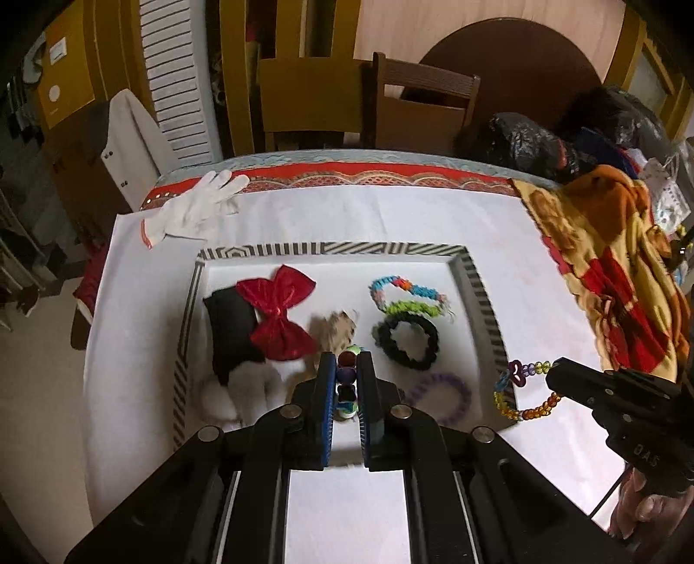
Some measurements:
Judging by eye, the spot at (477, 93) is 65.7 centimetres from the camera.
The camera sees the spot at (493, 354) at a depth of 25.9 centimetres.
From the viewpoint, the spot at (168, 188) is farther than the spot at (437, 249) by approximately 6.5 centimetres.
